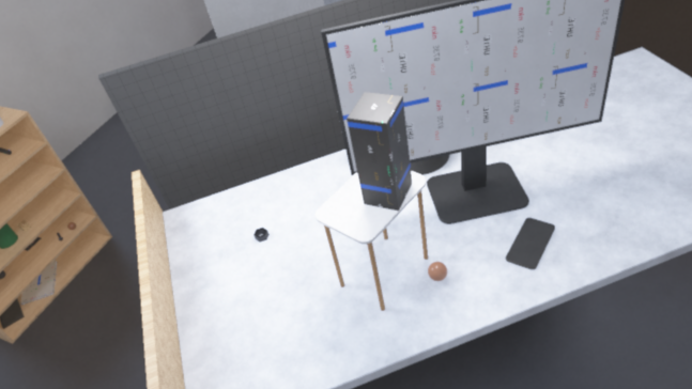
Looking at this photo, what's the depth of the monitor at 485,77?

1.15 m or so.

Looking at this photo, what's the depth of the box at 381,150?

0.96 m or so.

Looking at this photo, what's the depth of point 464,216?

1.32 m or so.

Looking at this photo, what's the depth of the ball at 437,270?

1.18 m or so.

Looking at this photo, what's the depth of point 465,356?

2.09 m or so.

Looking at this photo, what's the depth of the phone at 531,243?

1.24 m or so.

What distance is there between the monitor at 485,77 and the ball at 437,270?

Close to 0.42 m.

Which has the larger depth value, point 197,86 or point 511,270?

My answer is point 197,86.

